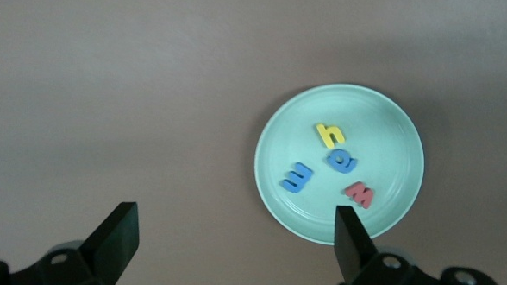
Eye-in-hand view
[request] tcp to the round pale mint-green plate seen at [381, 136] along the approach axis, how far
(A) 24.6 cm
(B) 50.9 cm
[reply] A
[request] left/right distance from the fingertips to the round pale mint-green plate
(A) right: 16.1 cm
(B) left: 16.1 cm
[reply] A
